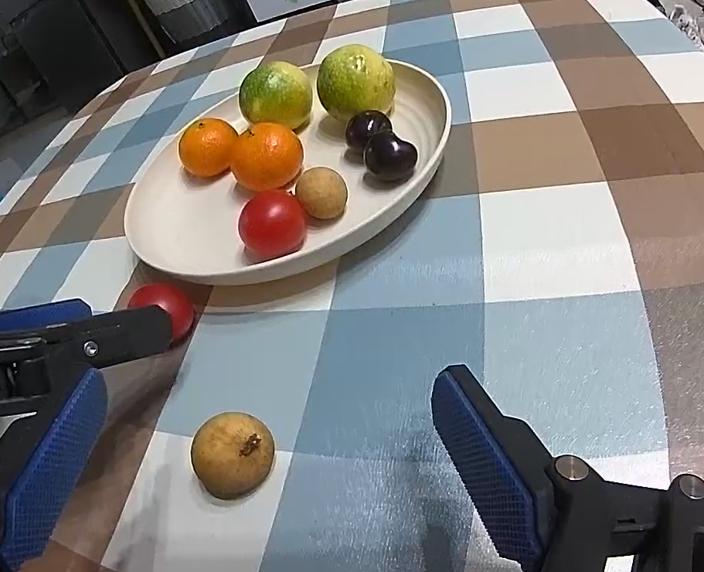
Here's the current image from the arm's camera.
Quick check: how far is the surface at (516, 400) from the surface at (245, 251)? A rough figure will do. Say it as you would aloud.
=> one hundred fifty-nine millimetres
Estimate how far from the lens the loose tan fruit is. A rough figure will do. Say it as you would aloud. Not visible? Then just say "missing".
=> one hundred fifty-four millimetres
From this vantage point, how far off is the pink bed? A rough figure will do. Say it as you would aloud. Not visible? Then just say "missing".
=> missing
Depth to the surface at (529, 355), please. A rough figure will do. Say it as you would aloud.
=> one hundred seventy-four millimetres
